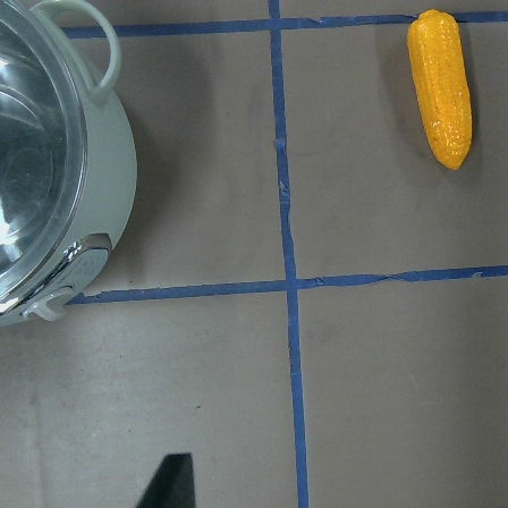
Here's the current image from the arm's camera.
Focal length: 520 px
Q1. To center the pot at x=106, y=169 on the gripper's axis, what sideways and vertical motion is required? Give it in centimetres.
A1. left 15.9 cm / up 11.1 cm

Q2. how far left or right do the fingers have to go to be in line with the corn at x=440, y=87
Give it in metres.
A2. right 0.098 m

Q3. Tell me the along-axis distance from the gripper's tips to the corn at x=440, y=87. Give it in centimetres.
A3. 30.6 cm

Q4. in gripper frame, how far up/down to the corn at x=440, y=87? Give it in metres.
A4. up 0.189 m

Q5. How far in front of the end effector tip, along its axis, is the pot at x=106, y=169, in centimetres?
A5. 22.5 cm

